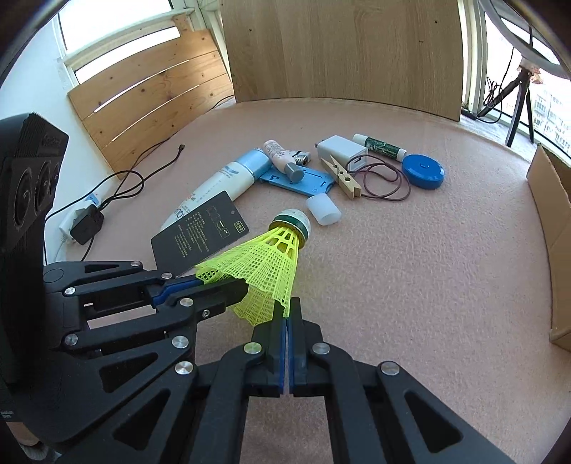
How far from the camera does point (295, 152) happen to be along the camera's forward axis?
0.816ft

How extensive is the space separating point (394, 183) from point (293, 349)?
7.62 inches

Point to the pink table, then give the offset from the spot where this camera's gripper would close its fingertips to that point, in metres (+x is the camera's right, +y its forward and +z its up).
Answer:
(410, 286), offset (0.088, 0.010, 0.009)

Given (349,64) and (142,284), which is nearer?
(142,284)

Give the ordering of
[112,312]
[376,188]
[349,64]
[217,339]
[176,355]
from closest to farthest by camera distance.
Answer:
1. [176,355]
2. [112,312]
3. [217,339]
4. [376,188]
5. [349,64]

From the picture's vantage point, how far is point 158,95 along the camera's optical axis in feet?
1.26

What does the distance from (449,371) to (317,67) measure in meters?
0.53

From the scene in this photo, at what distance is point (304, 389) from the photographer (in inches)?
2.53

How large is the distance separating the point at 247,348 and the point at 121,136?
543 millimetres

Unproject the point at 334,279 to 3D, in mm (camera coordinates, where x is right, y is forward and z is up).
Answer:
(34, 155, -23)

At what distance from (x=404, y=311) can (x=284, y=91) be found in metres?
0.52

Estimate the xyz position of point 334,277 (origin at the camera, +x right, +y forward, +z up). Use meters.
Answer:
(0.035, 0.157, -0.022)

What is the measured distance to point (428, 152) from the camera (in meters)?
0.22

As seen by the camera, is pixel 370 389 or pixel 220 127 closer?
pixel 370 389

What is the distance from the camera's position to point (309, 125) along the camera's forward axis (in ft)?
1.02

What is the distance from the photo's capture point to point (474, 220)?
0.504ft

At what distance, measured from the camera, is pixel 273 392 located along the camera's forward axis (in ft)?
0.21

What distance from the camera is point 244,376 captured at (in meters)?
0.06
